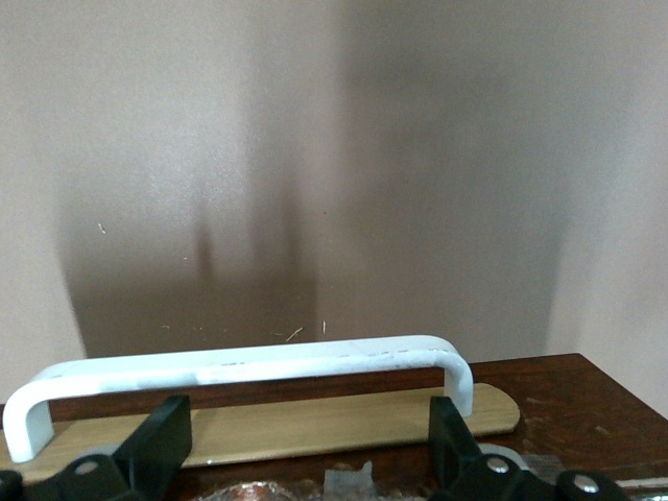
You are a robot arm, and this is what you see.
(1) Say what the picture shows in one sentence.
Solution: A white bar handle stands on a light wooden strip on a dark brown wooden surface, with black gripper fingers in the foreground and a plain wall behind.
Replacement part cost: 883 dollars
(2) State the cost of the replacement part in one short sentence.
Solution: The replacement part costs 883 dollars.
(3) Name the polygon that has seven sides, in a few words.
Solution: A heptagon
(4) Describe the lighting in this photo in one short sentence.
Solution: The lighting is dim and uneven, with soft shadows across the wall.
(5) In this picture, how far from the camera is the handle at pixel x=240, y=365?
Solution: 14.1 cm.
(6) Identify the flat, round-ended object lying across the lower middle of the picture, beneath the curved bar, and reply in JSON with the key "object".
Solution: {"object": "light wooden strip"}
